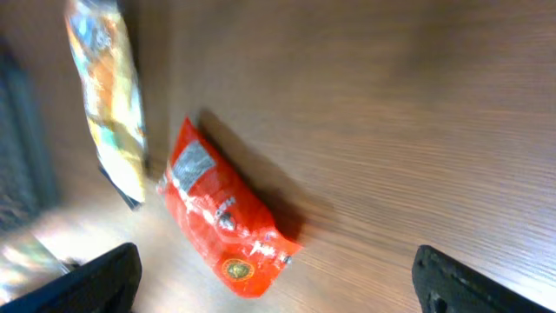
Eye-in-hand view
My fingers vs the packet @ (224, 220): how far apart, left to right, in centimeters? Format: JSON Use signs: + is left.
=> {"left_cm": 4.4}
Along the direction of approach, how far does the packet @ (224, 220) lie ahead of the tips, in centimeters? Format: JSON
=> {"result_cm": 12.3}
